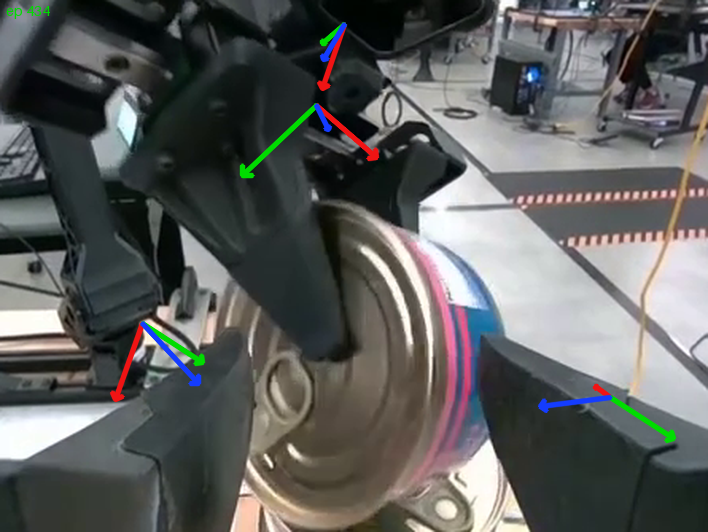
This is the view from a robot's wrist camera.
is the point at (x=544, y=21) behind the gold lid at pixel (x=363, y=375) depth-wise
yes

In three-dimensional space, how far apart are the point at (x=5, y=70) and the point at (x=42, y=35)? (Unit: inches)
roughly 0.6 inches

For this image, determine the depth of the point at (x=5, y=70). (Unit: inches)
roughly 4.6 inches

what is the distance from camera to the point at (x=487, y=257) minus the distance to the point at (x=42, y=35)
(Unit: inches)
roughly 98.8 inches

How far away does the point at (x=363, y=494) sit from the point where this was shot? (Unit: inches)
roughly 5.2 inches

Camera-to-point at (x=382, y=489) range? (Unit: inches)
roughly 5.1 inches

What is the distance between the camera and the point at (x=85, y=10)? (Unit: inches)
roughly 4.6 inches

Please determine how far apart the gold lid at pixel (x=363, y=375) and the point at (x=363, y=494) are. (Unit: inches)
roughly 1.2 inches

